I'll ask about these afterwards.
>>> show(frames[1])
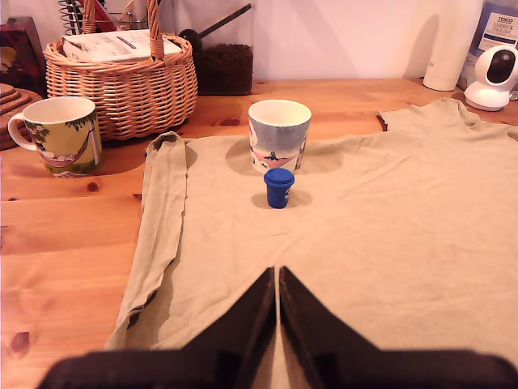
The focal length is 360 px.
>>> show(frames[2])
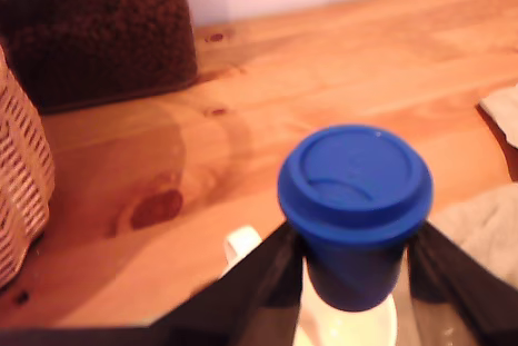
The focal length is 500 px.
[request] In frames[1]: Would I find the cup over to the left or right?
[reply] Left.
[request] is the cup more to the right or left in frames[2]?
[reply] Right.
